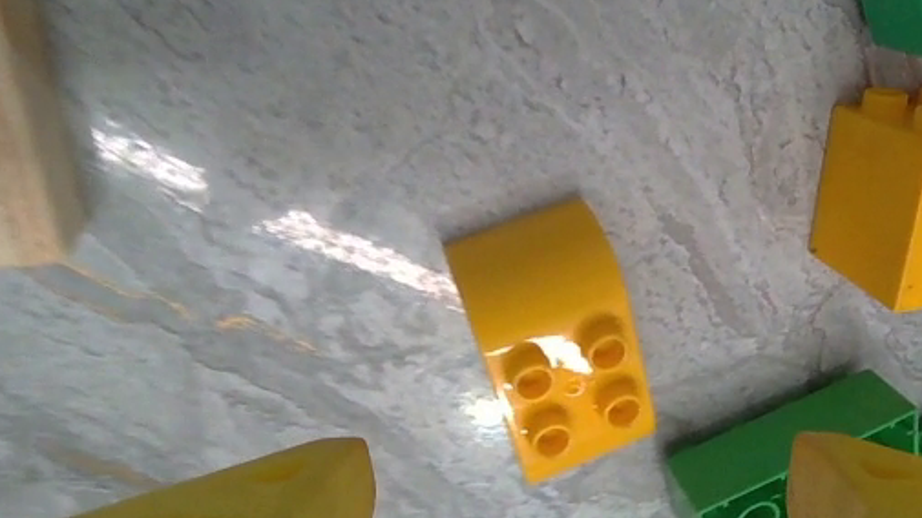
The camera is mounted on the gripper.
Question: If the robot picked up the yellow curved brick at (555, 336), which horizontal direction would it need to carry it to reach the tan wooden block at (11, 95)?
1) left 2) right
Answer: 1)

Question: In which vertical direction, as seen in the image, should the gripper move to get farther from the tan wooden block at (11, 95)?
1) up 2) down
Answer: 2)

